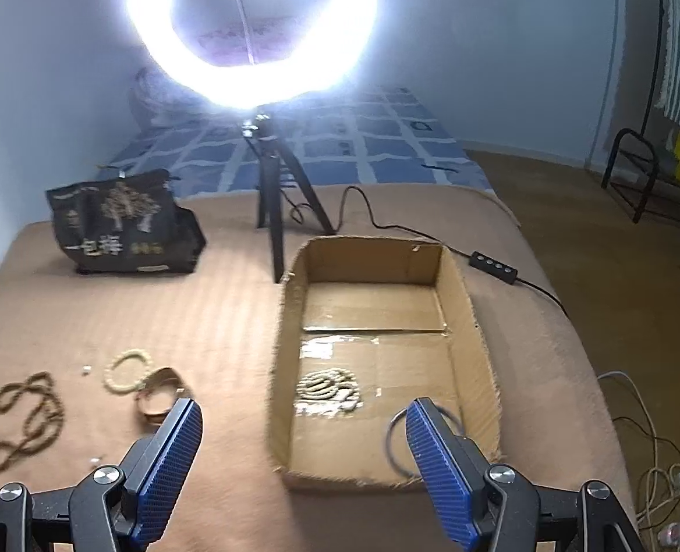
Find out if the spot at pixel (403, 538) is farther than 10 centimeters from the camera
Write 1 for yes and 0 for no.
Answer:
1
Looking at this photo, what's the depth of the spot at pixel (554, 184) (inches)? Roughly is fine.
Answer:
Around 58 inches
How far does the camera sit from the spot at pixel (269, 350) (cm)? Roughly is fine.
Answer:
Around 36 centimeters
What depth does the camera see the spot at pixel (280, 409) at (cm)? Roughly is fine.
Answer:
Around 27 centimeters
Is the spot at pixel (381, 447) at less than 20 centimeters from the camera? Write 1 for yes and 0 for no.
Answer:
0
